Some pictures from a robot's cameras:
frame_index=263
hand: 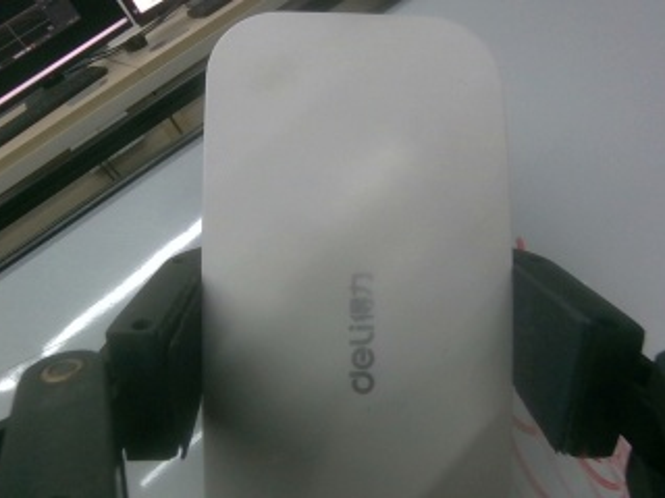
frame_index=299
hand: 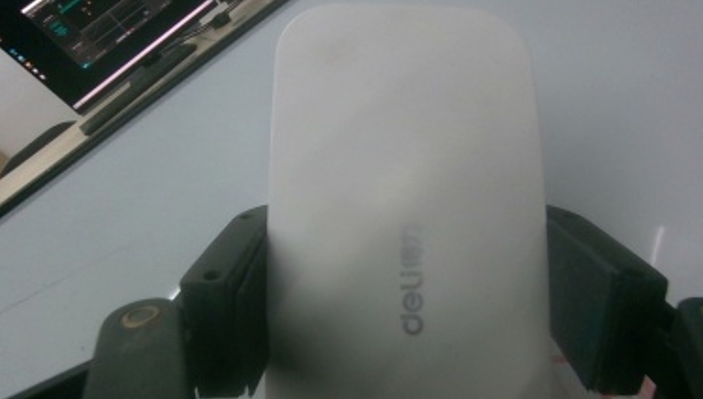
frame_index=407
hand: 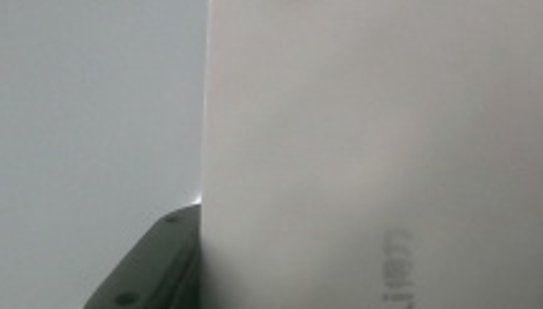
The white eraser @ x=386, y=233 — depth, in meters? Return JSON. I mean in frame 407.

{"result_m": 0.086}

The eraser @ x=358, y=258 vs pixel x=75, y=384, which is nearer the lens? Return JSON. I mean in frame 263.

{"result": "pixel x=75, y=384"}

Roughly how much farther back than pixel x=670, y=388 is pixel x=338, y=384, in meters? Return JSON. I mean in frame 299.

{"result_m": 0.021}

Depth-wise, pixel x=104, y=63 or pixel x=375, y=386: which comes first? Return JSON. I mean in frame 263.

{"result": "pixel x=375, y=386"}

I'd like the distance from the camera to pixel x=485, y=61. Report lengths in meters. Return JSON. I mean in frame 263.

{"result_m": 0.097}

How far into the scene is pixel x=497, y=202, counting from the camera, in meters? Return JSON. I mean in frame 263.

{"result_m": 0.093}

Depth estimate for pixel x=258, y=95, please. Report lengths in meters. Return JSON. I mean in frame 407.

{"result_m": 0.093}

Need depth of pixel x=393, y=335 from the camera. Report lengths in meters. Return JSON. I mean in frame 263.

{"result_m": 0.088}

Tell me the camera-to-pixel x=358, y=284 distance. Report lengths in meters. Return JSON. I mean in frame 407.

{"result_m": 0.084}

